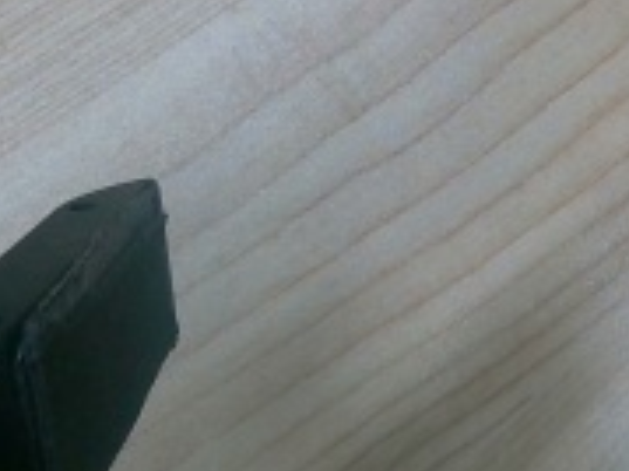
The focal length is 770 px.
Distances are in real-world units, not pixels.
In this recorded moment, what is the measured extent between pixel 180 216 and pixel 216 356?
0.025 meters

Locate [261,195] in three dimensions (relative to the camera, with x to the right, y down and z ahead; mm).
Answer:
(-9, -7, 133)

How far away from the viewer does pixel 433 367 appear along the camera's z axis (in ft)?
0.408

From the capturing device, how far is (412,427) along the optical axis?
12.2 cm

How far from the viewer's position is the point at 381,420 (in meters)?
0.123

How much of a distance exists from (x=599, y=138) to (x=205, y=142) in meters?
0.070

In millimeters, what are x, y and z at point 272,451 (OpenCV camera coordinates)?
(-6, 34, 123)

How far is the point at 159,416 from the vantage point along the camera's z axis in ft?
0.410

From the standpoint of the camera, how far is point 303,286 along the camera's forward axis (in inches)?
5.06

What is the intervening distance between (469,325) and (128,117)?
6.9 cm

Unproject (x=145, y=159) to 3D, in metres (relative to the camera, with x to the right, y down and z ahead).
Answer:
(-0.028, -0.013, 0.135)

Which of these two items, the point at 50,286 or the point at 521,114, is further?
the point at 521,114

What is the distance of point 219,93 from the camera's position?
138mm

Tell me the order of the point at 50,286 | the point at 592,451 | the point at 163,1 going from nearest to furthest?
the point at 50,286 → the point at 592,451 → the point at 163,1

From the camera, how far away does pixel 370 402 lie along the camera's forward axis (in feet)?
0.405

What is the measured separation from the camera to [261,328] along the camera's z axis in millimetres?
127

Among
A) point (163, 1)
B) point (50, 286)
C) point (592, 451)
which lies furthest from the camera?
point (163, 1)

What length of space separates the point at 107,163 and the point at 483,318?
2.72 inches

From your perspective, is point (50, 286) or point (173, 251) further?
point (173, 251)

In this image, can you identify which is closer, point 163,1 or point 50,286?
point 50,286

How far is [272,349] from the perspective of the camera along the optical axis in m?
0.127

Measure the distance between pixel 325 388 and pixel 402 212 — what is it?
0.032m
